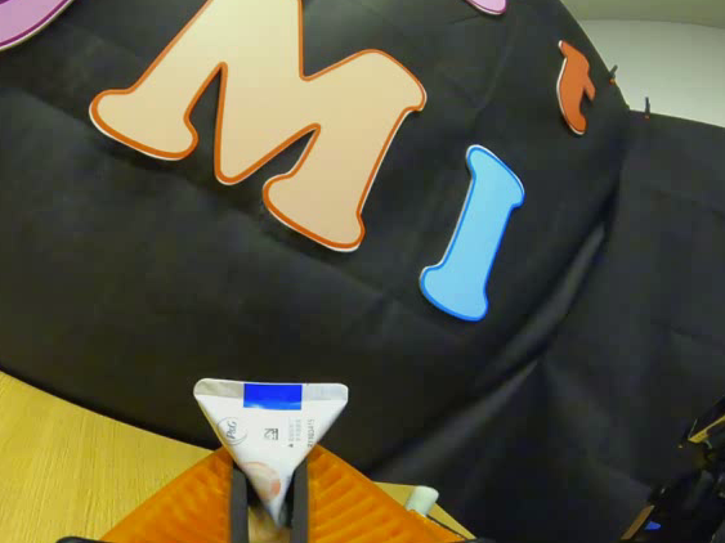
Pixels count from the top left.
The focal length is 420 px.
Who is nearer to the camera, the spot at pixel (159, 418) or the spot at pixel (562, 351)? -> The spot at pixel (159, 418)
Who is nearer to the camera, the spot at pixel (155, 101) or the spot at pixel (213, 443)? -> The spot at pixel (155, 101)
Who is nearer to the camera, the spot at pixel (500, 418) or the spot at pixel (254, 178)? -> The spot at pixel (254, 178)
